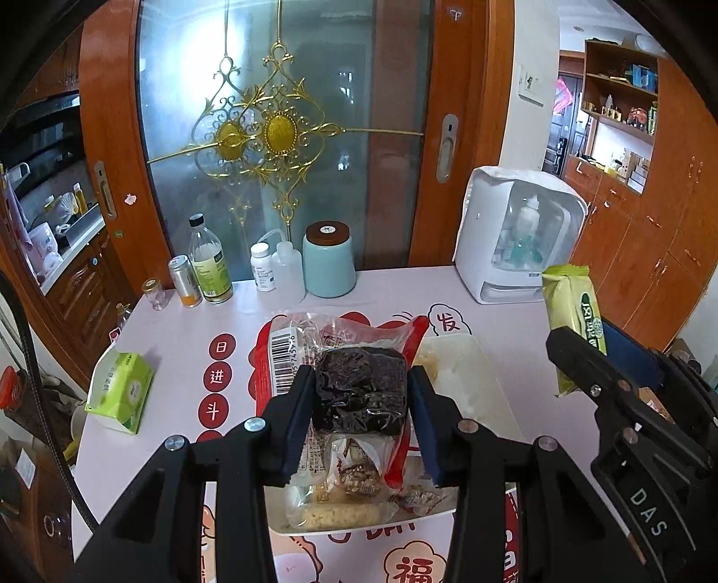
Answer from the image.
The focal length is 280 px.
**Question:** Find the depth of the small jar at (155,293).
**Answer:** 50.9 cm

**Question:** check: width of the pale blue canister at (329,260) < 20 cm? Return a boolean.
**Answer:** True

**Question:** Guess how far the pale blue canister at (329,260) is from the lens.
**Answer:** 51.9 cm

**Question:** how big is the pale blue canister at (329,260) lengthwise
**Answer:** 15.9 cm

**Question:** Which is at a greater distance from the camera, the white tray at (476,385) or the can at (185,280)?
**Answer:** The can

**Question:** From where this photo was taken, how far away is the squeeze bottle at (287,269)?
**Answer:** 51.5 cm

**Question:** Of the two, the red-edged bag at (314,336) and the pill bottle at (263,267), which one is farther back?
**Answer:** The pill bottle

